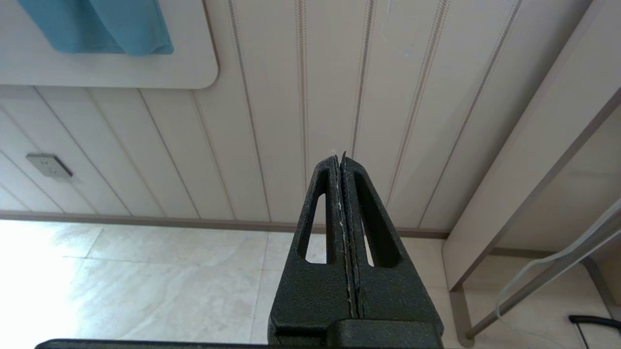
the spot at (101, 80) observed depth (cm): 59.9
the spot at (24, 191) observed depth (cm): 97.8
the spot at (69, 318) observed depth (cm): 94.2
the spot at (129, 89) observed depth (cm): 62.0
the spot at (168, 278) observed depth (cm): 100.5
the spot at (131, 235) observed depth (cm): 111.8
